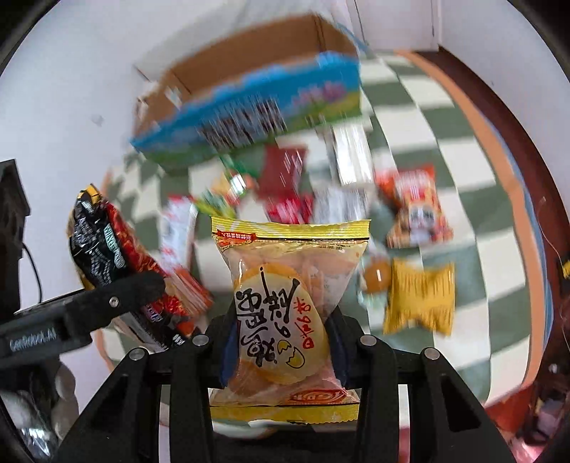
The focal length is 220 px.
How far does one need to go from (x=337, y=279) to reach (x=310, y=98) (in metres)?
0.26

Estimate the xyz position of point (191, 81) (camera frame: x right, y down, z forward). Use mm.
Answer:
(-214, -373, 382)

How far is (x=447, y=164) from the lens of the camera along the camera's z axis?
0.24 meters

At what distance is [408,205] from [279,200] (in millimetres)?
173

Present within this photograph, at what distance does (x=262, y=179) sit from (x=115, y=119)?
139.5 centimetres

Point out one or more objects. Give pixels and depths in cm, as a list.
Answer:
- silvery packet (351, 153): 28.4 cm
- yellow crinkled bag (420, 299): 21.7 cm
- red wrapper (285, 171): 31.3 cm
- green-and-white checked cloth (445, 118): 24.9 cm
- orange-and-red packet (417, 210): 22.3 cm

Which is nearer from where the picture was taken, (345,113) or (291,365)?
(291,365)

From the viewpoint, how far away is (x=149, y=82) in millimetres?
1218

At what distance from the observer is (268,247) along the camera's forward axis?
103mm

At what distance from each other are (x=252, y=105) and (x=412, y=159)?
23.4cm

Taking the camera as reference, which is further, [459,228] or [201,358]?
[459,228]

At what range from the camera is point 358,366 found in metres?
0.06

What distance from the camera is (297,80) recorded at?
0.22 m

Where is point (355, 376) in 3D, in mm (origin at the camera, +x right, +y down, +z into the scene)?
(24, 45, 60)

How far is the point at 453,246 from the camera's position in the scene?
22.2 cm

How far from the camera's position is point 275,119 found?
0.29 m

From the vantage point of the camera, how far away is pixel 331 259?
10.0 cm

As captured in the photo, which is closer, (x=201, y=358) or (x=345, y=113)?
(x=201, y=358)
